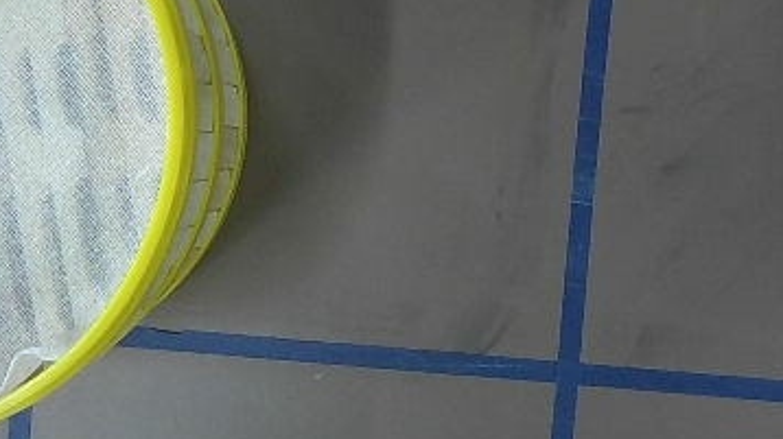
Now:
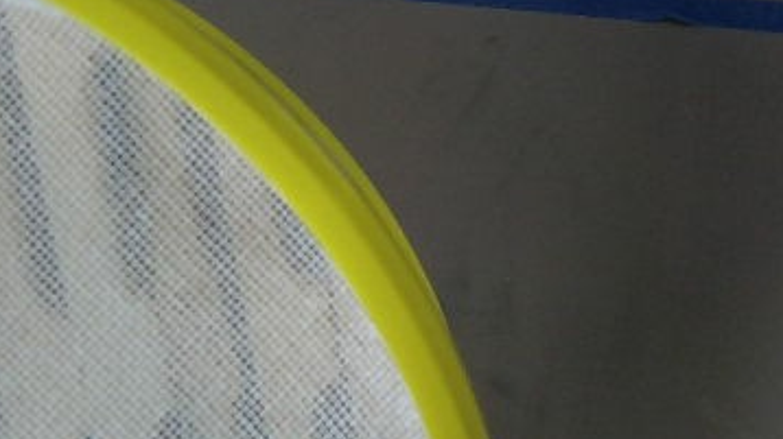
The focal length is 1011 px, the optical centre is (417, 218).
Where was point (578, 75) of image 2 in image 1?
out of view
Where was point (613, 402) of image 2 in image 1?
out of view
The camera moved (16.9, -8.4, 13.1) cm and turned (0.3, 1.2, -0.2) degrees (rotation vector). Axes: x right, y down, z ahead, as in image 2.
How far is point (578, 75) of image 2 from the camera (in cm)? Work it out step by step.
In image 1: out of view, so can't triangulate
Depth by eye ≈ 31.2 cm
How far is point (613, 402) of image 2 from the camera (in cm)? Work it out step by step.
In image 1: out of view, so can't triangulate
Depth by eye ≈ 31.7 cm
